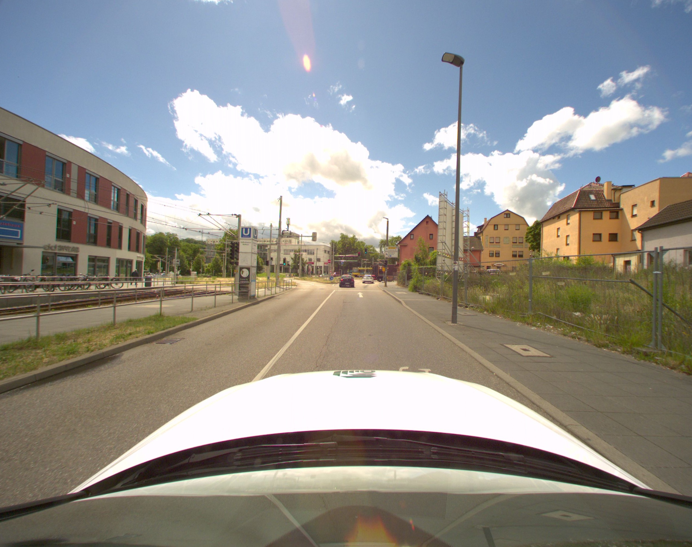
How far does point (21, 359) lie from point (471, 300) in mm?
13080

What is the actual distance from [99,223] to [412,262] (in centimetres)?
3475

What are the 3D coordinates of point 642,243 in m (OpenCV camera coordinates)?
(20.91, -1.99, 18.54)

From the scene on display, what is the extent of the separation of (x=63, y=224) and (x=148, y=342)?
26.9m

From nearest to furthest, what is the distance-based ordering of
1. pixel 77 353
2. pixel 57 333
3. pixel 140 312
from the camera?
pixel 77 353, pixel 57 333, pixel 140 312

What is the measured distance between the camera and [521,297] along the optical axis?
9.83 m

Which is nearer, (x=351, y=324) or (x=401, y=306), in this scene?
(x=351, y=324)

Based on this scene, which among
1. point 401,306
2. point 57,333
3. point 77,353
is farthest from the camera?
point 401,306

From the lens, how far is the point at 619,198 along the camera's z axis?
3702cm

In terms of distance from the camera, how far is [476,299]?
37.1 feet

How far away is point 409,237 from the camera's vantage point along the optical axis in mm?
43439

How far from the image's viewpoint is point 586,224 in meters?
36.8

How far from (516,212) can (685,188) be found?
1137 inches

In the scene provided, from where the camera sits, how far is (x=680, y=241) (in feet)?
52.3

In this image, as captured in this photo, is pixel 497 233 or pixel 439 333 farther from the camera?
pixel 497 233

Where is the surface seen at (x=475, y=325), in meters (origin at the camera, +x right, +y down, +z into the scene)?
(3.57, 1.53, 7.44)

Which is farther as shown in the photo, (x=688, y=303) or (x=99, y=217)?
(x=99, y=217)

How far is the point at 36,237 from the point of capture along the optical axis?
65.6ft

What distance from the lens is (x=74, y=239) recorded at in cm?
2312

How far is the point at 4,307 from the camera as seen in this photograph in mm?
13297

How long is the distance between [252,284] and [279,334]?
9215 mm

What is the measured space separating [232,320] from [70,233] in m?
25.8

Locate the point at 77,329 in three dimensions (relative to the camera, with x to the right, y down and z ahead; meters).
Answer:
(-6.19, 1.28, 5.85)
